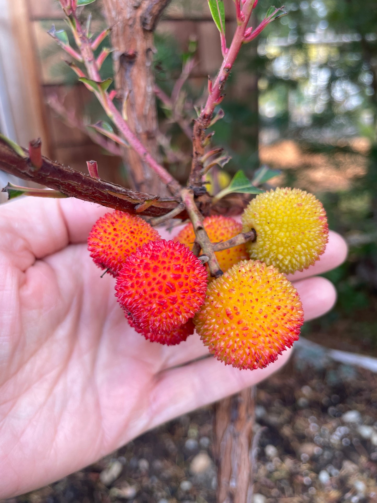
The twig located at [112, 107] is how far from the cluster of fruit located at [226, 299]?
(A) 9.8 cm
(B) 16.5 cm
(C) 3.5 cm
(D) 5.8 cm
D
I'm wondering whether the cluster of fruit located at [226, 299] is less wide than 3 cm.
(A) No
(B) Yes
A
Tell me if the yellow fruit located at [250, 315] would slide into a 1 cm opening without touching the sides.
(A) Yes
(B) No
B
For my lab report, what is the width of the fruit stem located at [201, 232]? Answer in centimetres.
0.3 cm
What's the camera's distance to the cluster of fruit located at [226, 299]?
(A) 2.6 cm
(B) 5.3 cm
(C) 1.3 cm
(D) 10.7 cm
D
